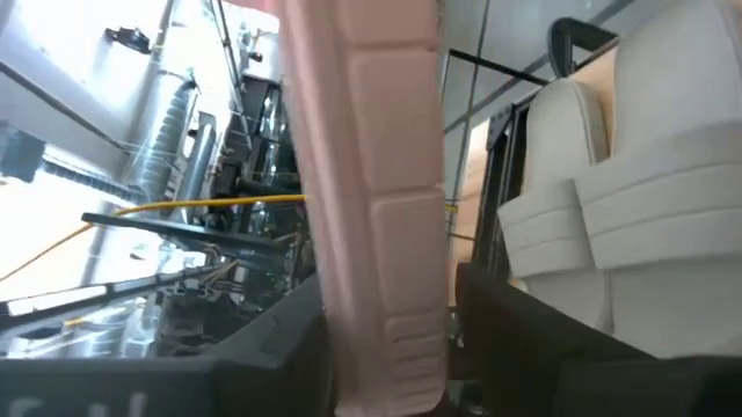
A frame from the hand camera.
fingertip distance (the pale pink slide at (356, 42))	68 millimeters
